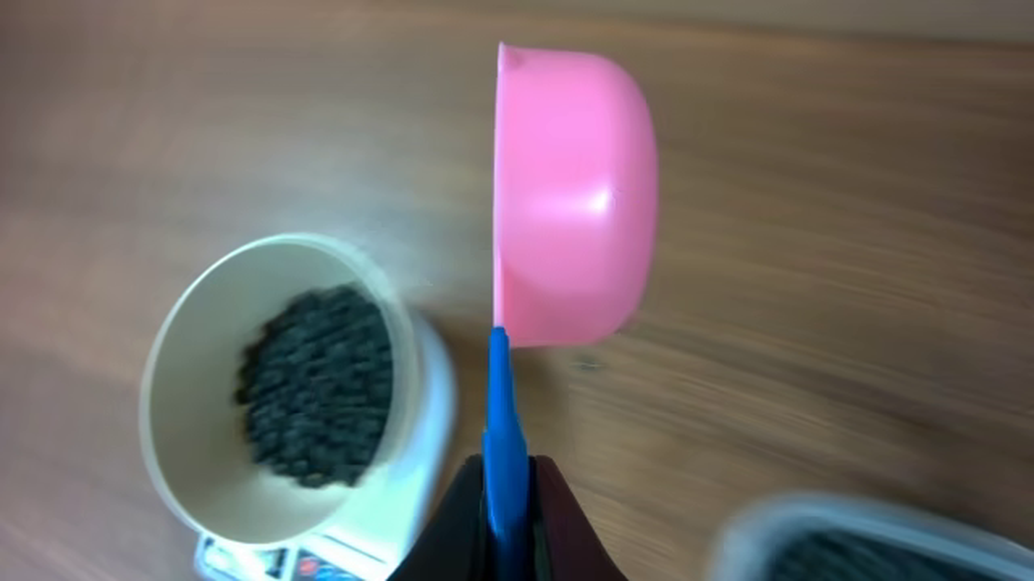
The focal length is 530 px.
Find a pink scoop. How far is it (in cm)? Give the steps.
Location: (575, 147)
Edges: (572, 344), (578, 53)
Size in pixels = √((578 - 572)² + (344 - 53)²) = 291 px
Actual size ≈ 7.0 cm
Distance from the camera = focal length · actual size / size in pixels = 530 · 7.0 / 291 = 12.7 cm
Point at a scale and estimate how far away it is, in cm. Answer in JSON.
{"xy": [361, 547], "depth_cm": 33.2}
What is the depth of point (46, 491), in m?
0.435
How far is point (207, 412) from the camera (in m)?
0.331
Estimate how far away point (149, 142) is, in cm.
49.8
